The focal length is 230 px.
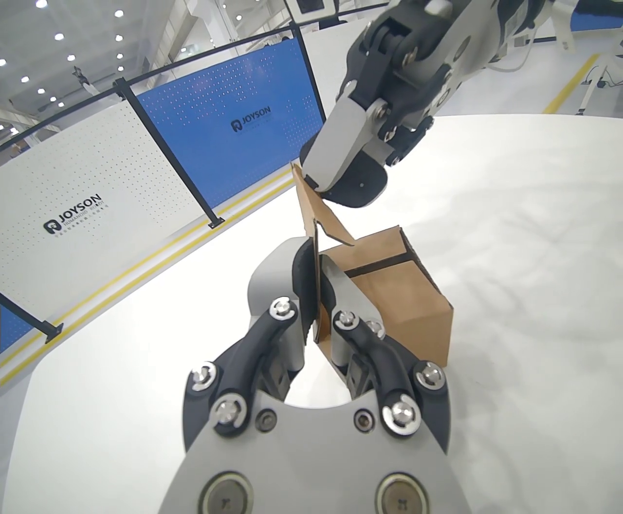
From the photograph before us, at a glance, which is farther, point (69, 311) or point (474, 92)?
point (474, 92)

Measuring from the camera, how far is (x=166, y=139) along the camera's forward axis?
1713 mm

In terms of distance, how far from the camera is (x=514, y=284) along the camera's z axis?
0.667ft

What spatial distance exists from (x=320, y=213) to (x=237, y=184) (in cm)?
233.3

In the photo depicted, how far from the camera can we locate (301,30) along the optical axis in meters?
1.956

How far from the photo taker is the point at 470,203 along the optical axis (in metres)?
0.303

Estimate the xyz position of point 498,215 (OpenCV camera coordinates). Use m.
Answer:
(0.215, -0.050, 0.271)

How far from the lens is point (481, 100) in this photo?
96.37 inches

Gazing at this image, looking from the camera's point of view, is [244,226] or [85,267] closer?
[244,226]

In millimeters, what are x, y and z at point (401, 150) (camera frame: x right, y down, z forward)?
(58, -74, 160)

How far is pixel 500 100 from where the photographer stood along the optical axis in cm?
230.9

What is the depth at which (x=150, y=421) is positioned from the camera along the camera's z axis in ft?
0.707

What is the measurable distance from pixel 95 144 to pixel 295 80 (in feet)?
5.536

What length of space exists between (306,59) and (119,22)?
8.308 ft

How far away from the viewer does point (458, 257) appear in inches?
9.74

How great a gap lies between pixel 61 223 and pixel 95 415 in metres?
2.021

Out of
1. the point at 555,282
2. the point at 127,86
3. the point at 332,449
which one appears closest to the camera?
the point at 332,449

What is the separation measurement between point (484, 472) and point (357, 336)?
13.6 centimetres

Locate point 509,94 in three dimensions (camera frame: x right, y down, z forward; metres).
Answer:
(2.109, -1.804, 2.375)

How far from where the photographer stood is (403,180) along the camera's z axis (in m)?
0.404

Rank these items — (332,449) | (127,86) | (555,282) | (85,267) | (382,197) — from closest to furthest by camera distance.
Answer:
(332,449)
(555,282)
(382,197)
(127,86)
(85,267)

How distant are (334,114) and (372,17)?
332.6 centimetres

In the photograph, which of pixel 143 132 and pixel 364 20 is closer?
pixel 143 132
